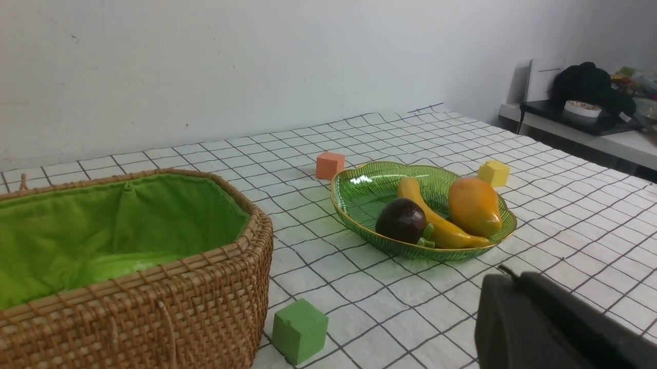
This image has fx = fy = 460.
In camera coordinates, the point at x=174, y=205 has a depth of 42.9 centimetres.
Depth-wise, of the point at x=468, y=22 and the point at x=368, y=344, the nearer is the point at x=368, y=344.
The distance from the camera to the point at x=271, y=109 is 91.8 centimetres.
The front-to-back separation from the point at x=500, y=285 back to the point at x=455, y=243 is 45.6 centimetres.
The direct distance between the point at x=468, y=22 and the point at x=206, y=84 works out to 68.7 centimetres.
